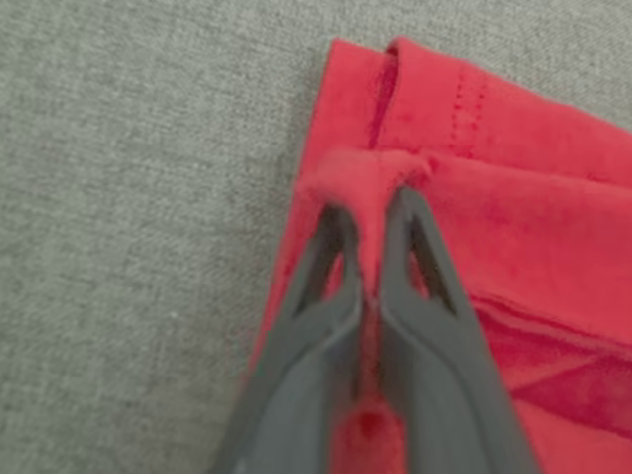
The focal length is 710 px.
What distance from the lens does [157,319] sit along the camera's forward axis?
11.1cm

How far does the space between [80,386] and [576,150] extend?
0.307ft

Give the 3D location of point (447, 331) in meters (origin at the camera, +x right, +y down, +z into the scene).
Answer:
(0.014, 0.010, 0.076)

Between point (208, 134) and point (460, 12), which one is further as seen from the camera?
point (460, 12)

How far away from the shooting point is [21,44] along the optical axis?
0.116 metres

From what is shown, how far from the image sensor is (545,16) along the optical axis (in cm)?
15.4

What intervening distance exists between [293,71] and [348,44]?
0.037 feet

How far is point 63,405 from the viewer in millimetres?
105

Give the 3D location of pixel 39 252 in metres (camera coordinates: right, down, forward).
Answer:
(-0.041, 0.002, 0.108)

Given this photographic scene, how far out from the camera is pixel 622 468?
11.8cm

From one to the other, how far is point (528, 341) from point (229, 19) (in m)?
0.078

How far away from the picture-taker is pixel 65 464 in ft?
0.339

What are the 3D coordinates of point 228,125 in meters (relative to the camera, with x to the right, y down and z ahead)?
(-0.015, -0.019, 0.122)

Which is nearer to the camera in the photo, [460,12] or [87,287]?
[87,287]

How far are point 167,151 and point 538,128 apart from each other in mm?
67

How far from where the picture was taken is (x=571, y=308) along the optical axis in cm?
12.0

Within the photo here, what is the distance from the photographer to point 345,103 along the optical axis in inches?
4.90

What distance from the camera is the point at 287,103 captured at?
12.6 cm

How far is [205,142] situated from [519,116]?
0.189 ft

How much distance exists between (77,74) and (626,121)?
0.113 m
